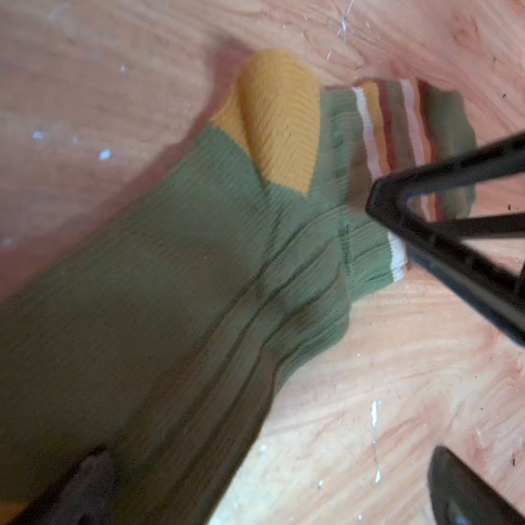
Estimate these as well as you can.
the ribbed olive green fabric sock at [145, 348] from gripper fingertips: 5 cm
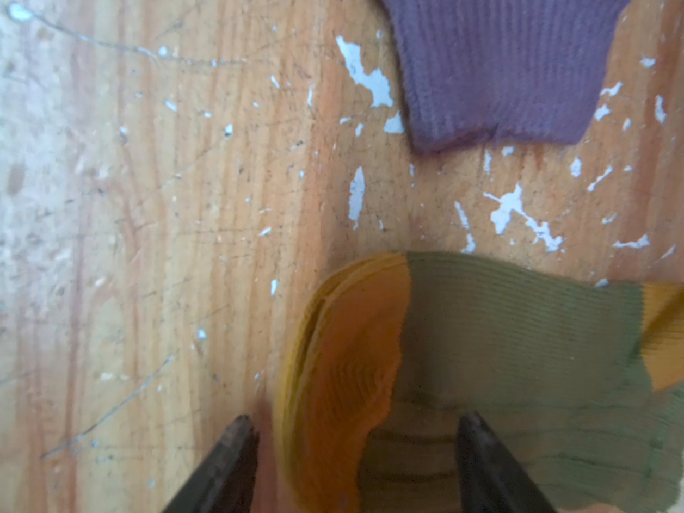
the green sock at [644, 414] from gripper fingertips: 15 cm
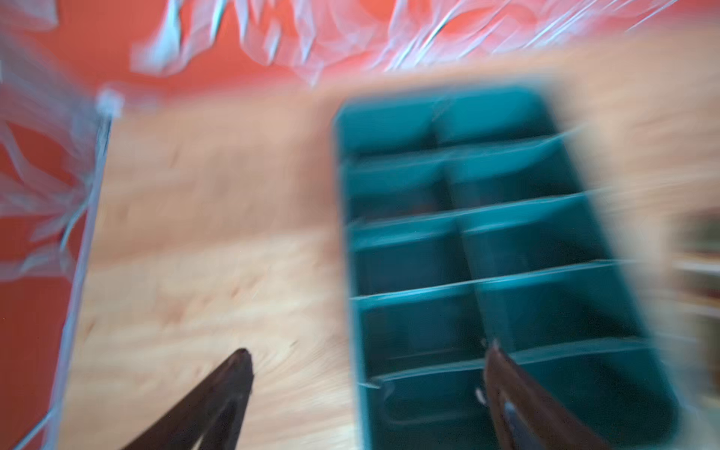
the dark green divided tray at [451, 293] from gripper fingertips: 20 cm
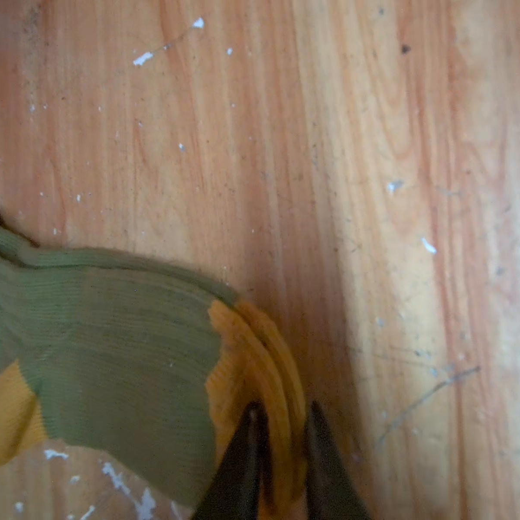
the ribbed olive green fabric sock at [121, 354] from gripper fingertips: 8 cm
